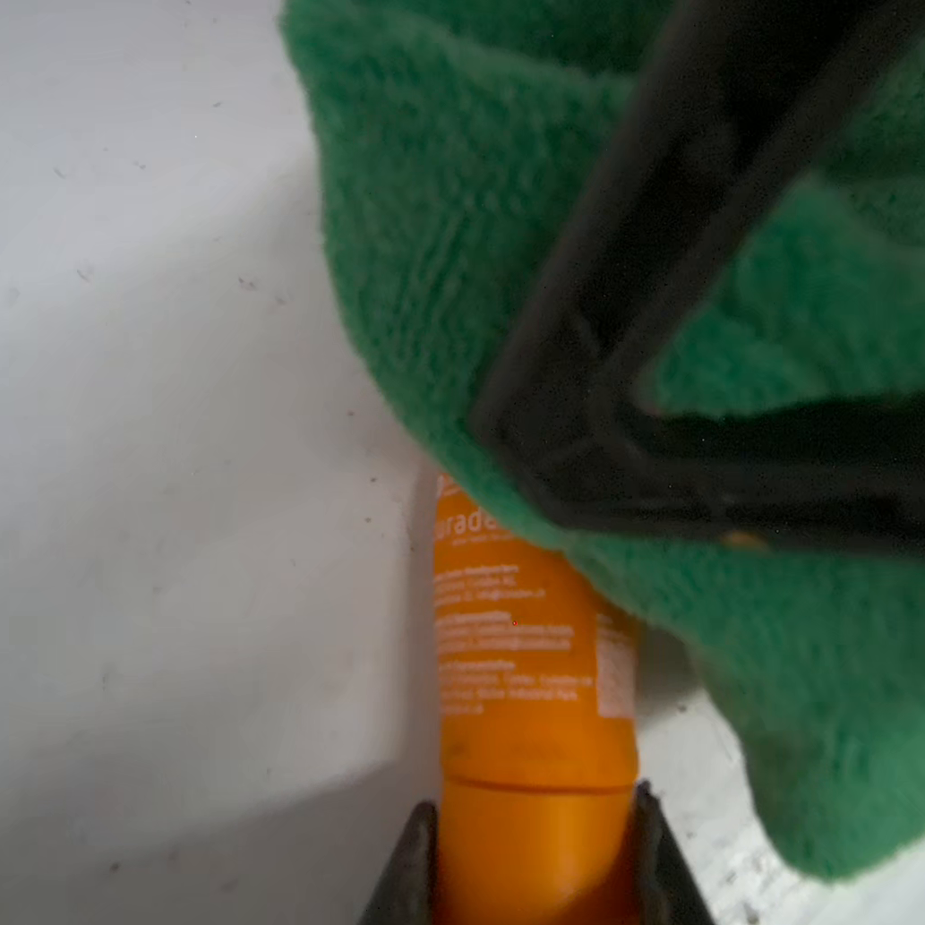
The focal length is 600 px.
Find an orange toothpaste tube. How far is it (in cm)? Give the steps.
Position in the image: (534, 641)
Endpoints: (441, 740), (635, 740)
Size in the image = 635 - 441 = 194 px
Actual size ≈ 2.9 cm
Distance from the camera = focal length * actual size / size in the image = 600 * 2.9 / 194 = 9.0 cm
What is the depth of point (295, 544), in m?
0.11
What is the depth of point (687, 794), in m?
0.10
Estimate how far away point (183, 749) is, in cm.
9.7
